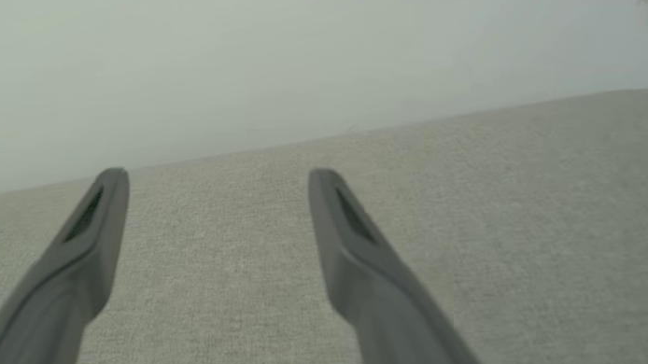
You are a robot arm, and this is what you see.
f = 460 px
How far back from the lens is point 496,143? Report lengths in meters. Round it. 0.41
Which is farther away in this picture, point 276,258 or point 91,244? point 276,258
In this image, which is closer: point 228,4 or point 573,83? point 228,4
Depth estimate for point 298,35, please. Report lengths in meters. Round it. 0.57
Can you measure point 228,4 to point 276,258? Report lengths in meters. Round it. 0.36
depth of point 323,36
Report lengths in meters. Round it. 0.57
